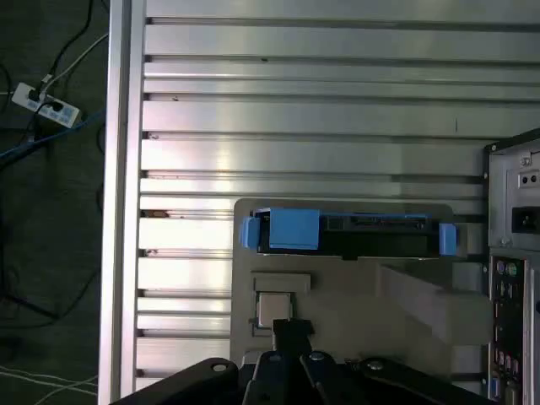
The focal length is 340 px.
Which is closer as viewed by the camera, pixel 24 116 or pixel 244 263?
pixel 244 263

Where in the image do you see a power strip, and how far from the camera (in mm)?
(42, 103), 1160 mm

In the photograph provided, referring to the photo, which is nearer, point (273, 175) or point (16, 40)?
point (273, 175)

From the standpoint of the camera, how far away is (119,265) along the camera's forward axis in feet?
1.114

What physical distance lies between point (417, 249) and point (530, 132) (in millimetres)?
200

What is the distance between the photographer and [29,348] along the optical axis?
1158mm

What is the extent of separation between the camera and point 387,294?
0.311 meters

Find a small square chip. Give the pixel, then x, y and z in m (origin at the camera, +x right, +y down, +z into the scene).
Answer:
(272, 307), at (0.004, 0.096, 0.317)

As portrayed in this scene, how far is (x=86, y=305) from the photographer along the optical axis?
116.5 centimetres

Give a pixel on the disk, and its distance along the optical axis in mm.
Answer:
(354, 234), 182 mm

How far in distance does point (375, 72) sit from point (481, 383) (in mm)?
331

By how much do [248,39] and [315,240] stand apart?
258 mm

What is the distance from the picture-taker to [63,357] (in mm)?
1162

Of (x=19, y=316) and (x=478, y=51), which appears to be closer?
(x=478, y=51)

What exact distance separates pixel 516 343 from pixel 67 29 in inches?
60.13

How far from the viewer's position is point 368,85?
0.342 m

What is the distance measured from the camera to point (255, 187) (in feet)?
1.111

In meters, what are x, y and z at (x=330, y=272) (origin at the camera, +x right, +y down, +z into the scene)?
(0.061, 0.064, 0.326)

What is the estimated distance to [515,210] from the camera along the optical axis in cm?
31.2

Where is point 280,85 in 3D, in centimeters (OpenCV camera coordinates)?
(1.3, -12.4, 34.3)
